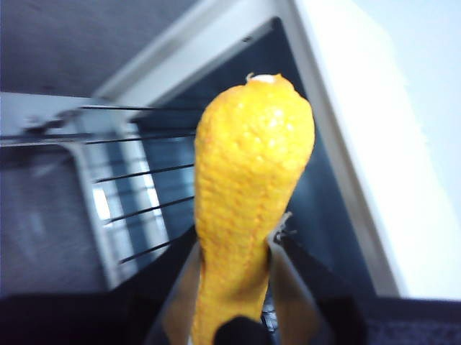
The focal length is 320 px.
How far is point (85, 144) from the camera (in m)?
0.254
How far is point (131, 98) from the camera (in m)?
0.236
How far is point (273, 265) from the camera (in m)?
0.096
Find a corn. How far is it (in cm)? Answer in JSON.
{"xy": [255, 138], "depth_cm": 8.6}
